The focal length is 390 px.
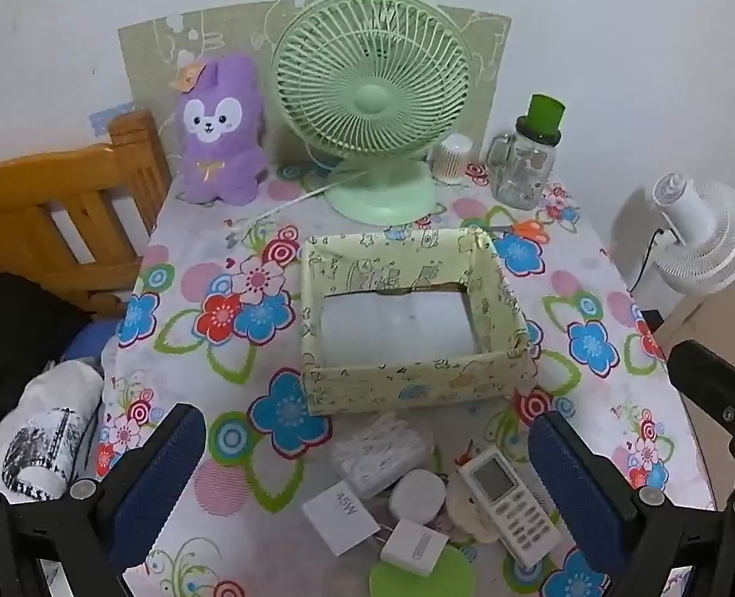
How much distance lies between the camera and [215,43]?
0.448m

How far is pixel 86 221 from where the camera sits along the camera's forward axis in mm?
604

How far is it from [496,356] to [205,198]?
478 mm

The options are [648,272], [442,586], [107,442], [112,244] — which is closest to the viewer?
[442,586]

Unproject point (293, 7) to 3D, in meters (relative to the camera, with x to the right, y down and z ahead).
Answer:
(-0.104, -0.409, 0.427)

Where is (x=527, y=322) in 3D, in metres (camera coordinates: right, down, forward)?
(0.201, 0.030, 0.457)

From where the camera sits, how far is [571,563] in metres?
0.280

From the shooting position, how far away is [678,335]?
1.165 metres

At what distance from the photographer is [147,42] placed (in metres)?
0.415

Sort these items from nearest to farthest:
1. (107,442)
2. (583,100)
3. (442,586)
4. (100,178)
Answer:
(442,586), (107,442), (100,178), (583,100)

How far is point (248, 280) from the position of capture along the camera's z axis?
47.5 centimetres

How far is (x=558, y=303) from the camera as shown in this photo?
47.7 centimetres

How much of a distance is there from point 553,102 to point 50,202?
911mm

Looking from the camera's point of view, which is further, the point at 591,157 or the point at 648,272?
the point at 648,272

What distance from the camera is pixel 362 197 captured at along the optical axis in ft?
1.822

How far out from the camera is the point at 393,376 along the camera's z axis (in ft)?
1.013

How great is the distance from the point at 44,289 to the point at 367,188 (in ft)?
2.684

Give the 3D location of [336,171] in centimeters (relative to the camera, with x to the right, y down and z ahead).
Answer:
(-4.9, -20.3, 59.6)

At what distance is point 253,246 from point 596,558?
510 mm

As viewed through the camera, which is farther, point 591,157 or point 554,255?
point 591,157

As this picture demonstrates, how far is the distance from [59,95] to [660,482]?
40.61 inches

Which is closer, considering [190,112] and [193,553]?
[193,553]

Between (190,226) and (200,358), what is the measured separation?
0.232m
